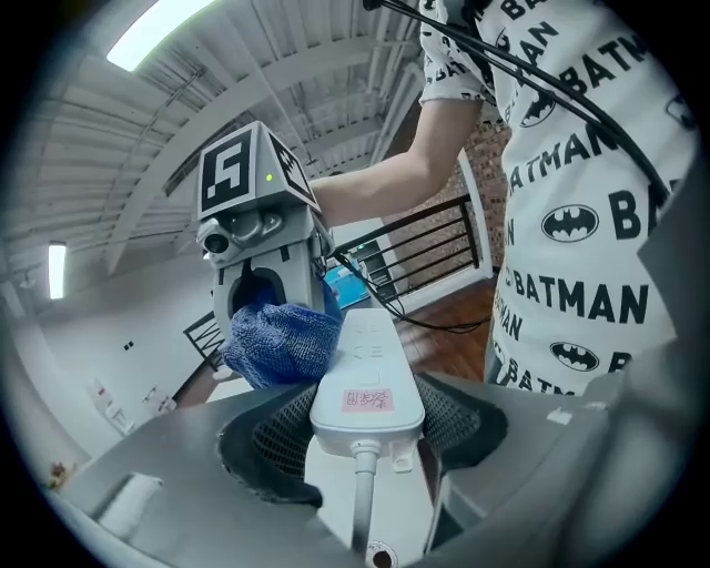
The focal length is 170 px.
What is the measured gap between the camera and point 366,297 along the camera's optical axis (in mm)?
798

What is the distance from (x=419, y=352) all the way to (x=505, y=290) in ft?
4.174

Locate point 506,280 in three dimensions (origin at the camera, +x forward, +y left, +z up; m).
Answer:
(0.153, -0.166, 0.007)

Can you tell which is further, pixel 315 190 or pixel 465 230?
pixel 465 230

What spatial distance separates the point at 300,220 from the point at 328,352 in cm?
10.1

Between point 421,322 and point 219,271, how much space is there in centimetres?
168.9

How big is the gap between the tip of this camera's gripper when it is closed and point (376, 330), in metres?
0.028

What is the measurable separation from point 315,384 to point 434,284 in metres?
2.028

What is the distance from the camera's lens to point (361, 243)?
1600mm

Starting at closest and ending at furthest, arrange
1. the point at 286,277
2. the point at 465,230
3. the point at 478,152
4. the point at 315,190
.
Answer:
the point at 286,277
the point at 315,190
the point at 478,152
the point at 465,230

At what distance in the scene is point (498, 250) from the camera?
4.843 feet

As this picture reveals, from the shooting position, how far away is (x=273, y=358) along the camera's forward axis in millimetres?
94

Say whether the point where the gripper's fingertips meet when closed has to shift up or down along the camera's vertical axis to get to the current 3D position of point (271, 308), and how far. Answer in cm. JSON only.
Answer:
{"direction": "up", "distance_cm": 3.8}

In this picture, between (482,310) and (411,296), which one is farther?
(411,296)

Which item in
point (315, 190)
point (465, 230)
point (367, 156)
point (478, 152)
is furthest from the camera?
point (367, 156)

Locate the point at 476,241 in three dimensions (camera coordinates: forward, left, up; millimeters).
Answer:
(1660, -1343, 521)

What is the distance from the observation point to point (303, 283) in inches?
4.82

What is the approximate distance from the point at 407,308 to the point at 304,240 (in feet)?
6.117

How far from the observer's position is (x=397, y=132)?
2.354 m

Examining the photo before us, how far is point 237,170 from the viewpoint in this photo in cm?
9.8

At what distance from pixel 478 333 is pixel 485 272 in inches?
36.97

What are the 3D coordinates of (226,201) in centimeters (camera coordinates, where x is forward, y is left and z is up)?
(10.2, 10.4, 6.7)

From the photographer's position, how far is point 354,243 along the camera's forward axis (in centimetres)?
158.7

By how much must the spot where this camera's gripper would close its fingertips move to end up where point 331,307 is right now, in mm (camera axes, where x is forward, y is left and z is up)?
(38, 33, 34)

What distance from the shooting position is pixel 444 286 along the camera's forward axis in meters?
1.809

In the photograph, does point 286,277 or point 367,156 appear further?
point 367,156

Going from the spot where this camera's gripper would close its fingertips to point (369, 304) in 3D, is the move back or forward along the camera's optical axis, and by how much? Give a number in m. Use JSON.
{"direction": "forward", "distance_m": 0.627}
